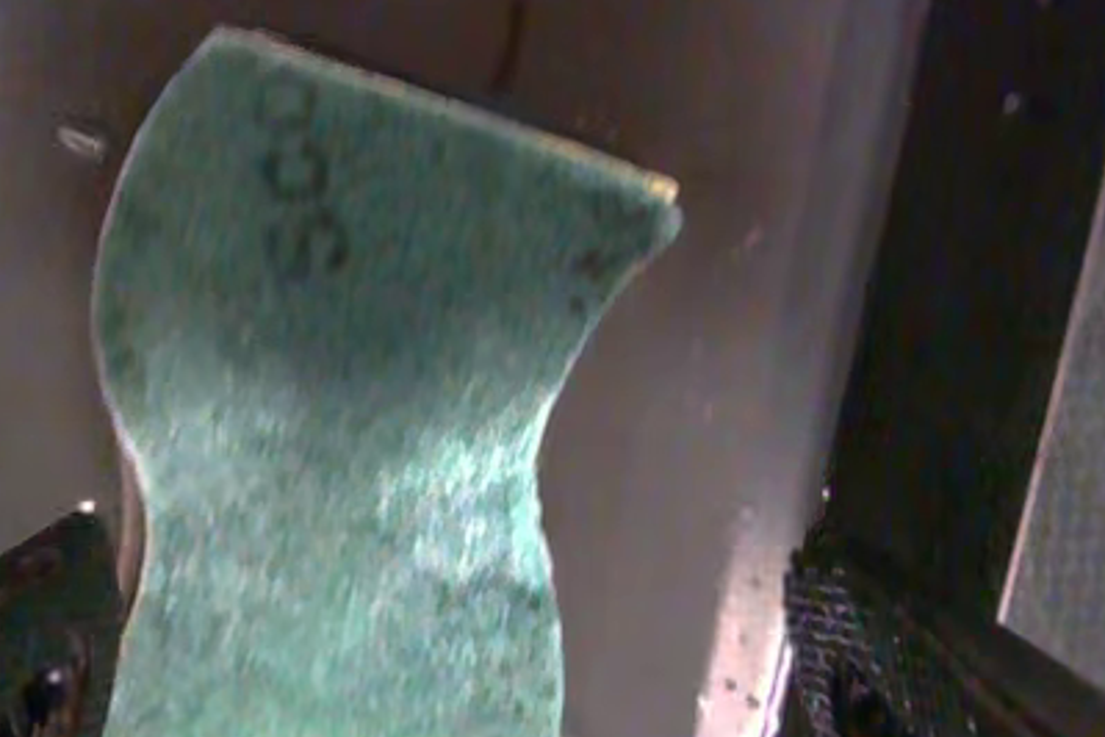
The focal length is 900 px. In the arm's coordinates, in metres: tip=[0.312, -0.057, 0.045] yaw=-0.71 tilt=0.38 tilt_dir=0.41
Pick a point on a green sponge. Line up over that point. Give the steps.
Green sponge: at (372, 250)
Where the gripper would land: (414, 483)
Gap right in the picture ≈ -0.005 m
Gap up in the picture ≈ 0.031 m
Picture right, in the arm's axes = (cos(yaw), sin(yaw)) = (cos(-0.71), sin(-0.71)) = (0.758, -0.652)
Picture up, in the arm's axes = (-sin(yaw), cos(yaw)) = (0.652, 0.758)
Move = gap right × picture right + gap up × picture up = -0.005 × (0.758, -0.652) + 0.031 × (0.652, 0.758) = (0.016, 0.027) m
Goal = tip + move = (0.312, -0.057) + (0.016, 0.027) = (0.328, -0.030) m
Distance to move = √(0.016² + 0.027²) = 0.031 m
Lined up before moving (within 0.02 m)? 0.031 ≥ 0.02, so no
